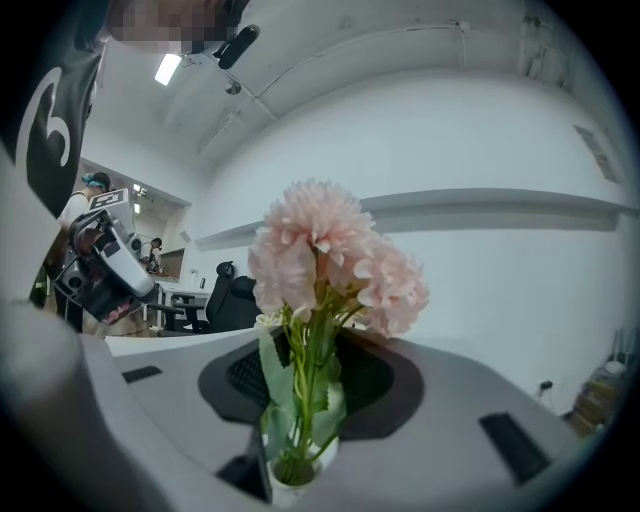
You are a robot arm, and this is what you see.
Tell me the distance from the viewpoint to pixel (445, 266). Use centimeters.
Seen from the camera, pixel (445, 266) lies at a depth of 63.5 cm.
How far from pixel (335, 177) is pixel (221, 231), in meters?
As the crow flies, pixel (221, 231) to pixel (335, 177) is 1.373 m.
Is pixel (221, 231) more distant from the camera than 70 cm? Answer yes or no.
yes
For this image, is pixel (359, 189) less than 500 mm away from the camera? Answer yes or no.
no
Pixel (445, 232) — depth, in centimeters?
From the viewpoint of this photo, pixel (445, 232) is 66.2 cm away.
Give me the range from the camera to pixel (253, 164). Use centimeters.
Along the camera's viewing axis, pixel (253, 164) is 156.3 cm out.
